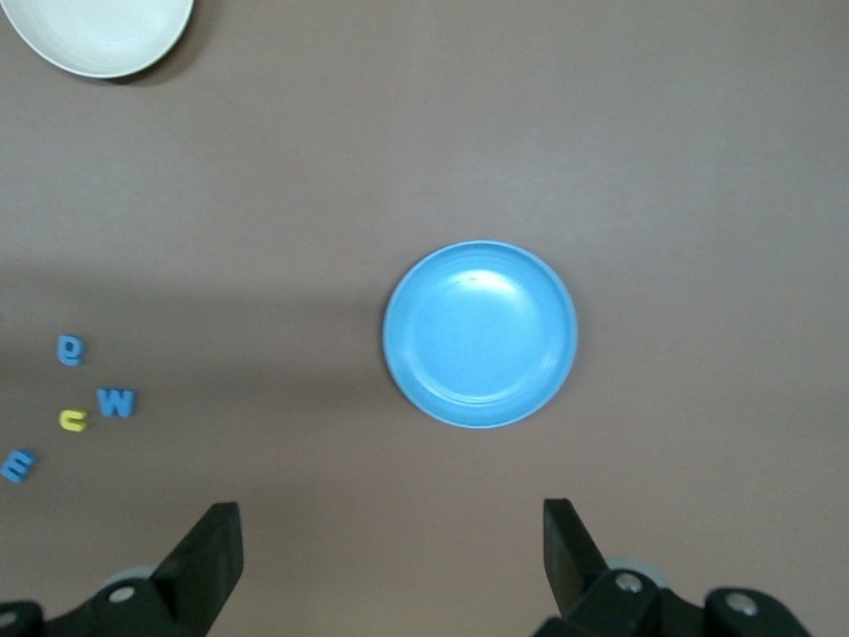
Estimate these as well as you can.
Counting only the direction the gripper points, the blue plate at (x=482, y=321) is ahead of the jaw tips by 387 mm.
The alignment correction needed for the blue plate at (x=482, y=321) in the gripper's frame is 73 mm to the right and 14 mm up.
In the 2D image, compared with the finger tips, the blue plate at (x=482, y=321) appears higher.
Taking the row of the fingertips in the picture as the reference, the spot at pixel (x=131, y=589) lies below it.
